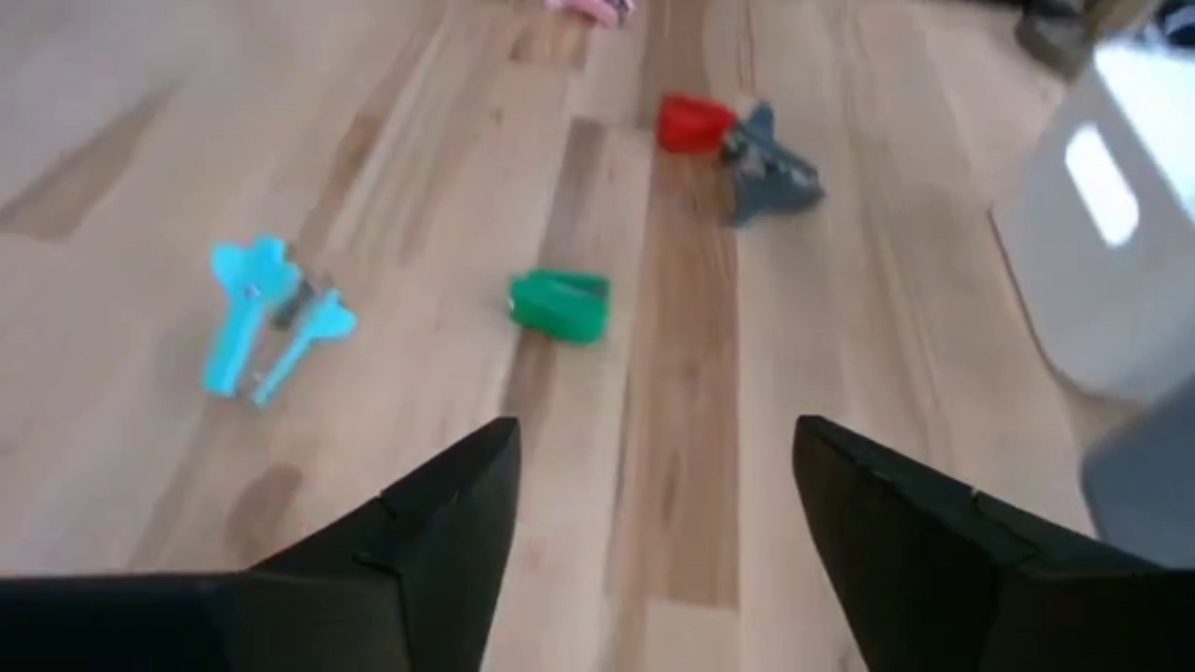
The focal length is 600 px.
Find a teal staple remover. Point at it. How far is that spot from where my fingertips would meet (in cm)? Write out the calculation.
Where the fingertips would meet: pixel (667, 440), depth ~ 10.9 cm
Teal staple remover: pixel (281, 301), depth ~ 20.0 cm
Ahead = object depth - fingertip depth = 20.0 - 10.9 = 9.1 cm
Right of the fingertips ~ -12.0 cm
Down from the fingertips ~ -3.1 cm
Straight-line distance = sqrt(ahead**2 + right**2 + down**2) = sqrt(9.1**2 + (-12.0)**2 + (-3.1)**2) = 15.4 cm
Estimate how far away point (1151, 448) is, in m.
0.201
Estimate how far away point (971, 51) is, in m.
0.404
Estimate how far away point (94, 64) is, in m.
0.293
